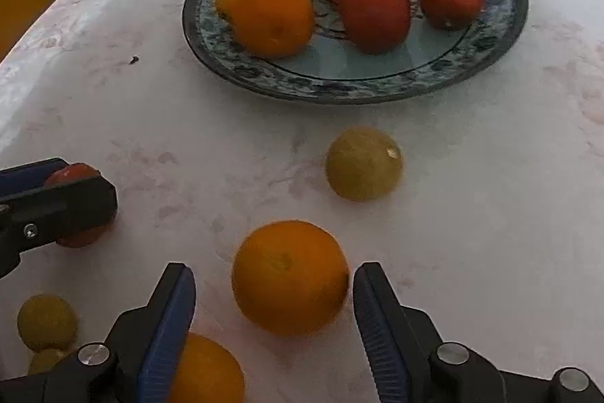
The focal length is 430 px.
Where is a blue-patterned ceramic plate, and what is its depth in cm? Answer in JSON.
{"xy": [330, 69], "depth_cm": 18.2}
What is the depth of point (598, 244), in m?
0.12
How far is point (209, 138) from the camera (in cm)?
18.2
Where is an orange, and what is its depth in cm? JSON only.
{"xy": [288, 266], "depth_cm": 11.3}
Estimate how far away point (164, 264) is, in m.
0.15
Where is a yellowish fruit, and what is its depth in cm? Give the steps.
Position in the image: (361, 160)
Edge pixels: (325, 164), (403, 164)
Apparent size = 403 - 325 = 78 px
Actual size ≈ 2.6 cm
Depth = focal length * actual size / apparent size = 430 * 2.6 / 78 = 14.3 cm
